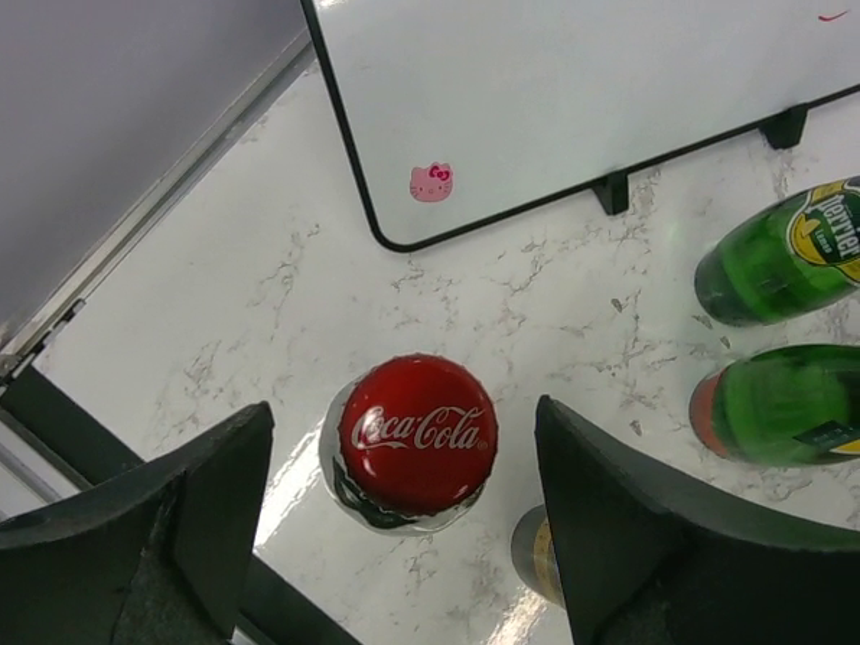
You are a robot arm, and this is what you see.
Q: Is the bottle located at (788,264) inside 120 mm of the manipulator's finger tips? Reply YES or NO.
A: NO.
